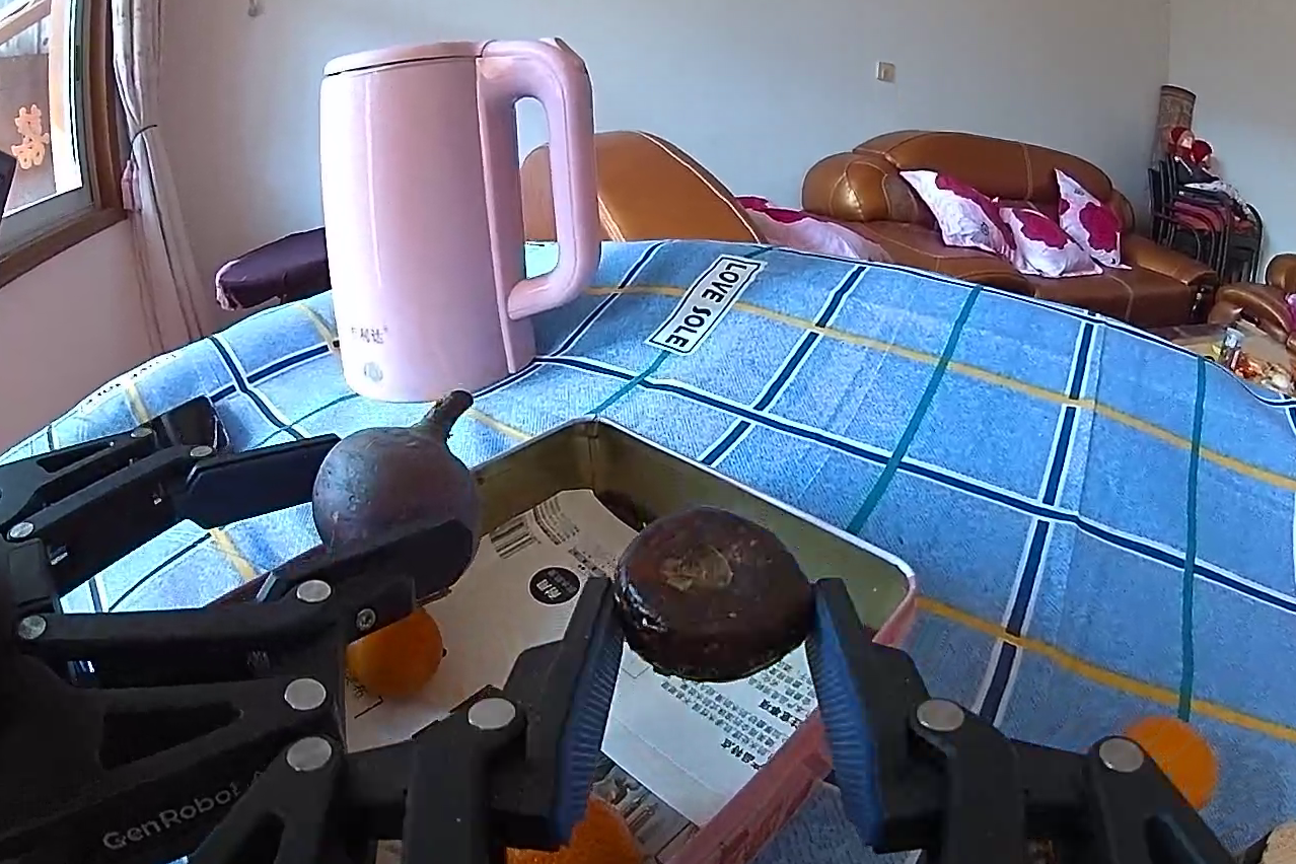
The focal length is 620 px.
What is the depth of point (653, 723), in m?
0.174
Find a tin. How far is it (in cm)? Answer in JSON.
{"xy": [891, 581], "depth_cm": 17.4}
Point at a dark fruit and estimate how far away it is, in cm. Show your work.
Position in the image: (714, 591)
Opposite edges: (619, 606), (809, 581)
Size in pixels = √((809 - 619)² + (606 - 581)²) = 192 px
Physical size ≈ 3.5 cm
Depth = focal length × physical size / size in pixels = 620 × 3.5 / 192 = 11.3 cm
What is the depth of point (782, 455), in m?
0.297
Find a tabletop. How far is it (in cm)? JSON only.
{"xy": [1107, 464], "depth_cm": 26.3}
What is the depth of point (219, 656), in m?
0.077
